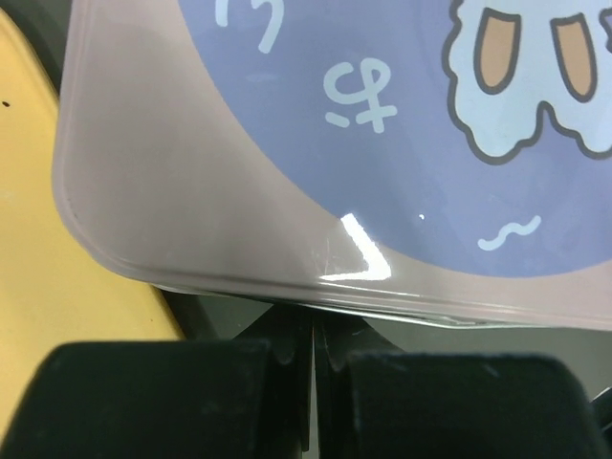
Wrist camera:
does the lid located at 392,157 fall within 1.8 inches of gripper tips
no
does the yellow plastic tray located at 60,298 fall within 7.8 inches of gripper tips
yes
